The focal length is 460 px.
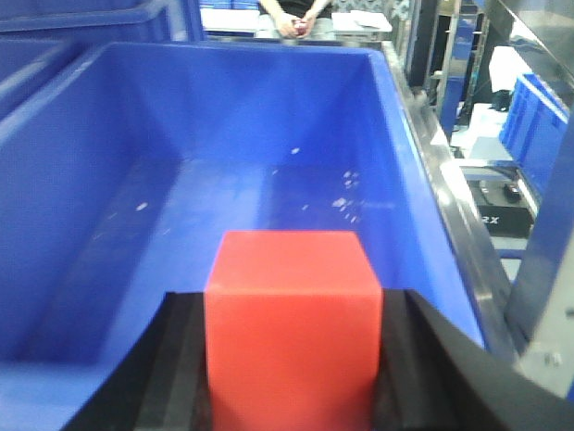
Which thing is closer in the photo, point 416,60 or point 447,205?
point 447,205

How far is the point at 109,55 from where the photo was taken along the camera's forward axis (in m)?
0.560

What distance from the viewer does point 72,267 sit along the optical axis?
0.489m

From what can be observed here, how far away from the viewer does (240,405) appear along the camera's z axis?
7.5cm

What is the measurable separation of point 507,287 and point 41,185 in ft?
1.472

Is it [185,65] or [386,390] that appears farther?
[185,65]

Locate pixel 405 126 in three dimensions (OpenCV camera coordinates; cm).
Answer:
(10.5, -8.0, 40.8)

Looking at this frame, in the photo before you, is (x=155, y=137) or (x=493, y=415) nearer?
(x=493, y=415)

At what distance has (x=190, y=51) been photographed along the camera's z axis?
56.6 centimetres

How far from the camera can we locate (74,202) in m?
0.486

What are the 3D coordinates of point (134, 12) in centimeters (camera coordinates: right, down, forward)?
(-18.8, -25.1, 56.4)

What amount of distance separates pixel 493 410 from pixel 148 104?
0.611m

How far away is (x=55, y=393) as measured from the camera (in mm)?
213

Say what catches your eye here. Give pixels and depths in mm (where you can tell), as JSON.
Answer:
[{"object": "red block", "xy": [291, 325], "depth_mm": 83}, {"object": "person", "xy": [294, 10]}]

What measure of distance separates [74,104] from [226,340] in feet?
1.550

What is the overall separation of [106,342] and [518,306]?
347 millimetres

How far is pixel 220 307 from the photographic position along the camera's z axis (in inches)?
3.28

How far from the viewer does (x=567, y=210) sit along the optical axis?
0.288 meters
